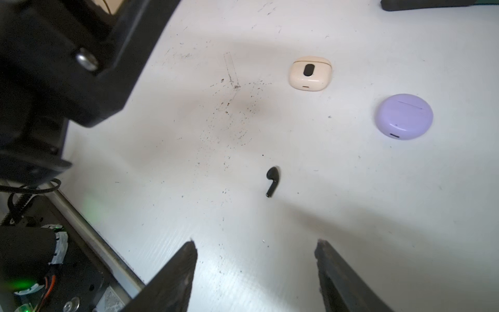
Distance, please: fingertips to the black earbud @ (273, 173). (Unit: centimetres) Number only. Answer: 11.0
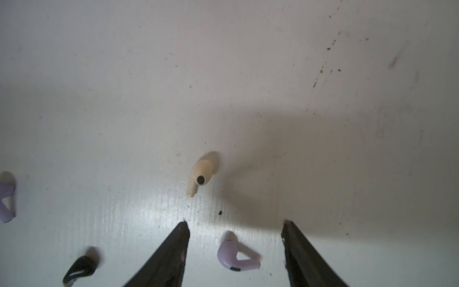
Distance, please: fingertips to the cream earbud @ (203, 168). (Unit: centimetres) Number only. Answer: 4.1
